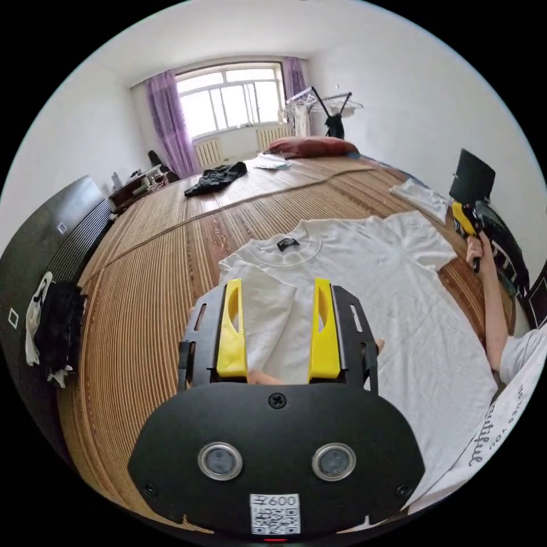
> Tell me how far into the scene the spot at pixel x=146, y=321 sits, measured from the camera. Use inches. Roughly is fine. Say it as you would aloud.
Fifteen inches
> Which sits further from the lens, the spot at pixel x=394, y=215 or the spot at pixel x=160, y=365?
The spot at pixel x=394, y=215
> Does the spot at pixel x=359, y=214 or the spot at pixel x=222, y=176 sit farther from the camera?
The spot at pixel x=222, y=176
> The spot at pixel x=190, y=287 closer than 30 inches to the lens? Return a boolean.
True
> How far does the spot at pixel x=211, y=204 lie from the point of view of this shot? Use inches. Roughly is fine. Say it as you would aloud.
Thirty-one inches
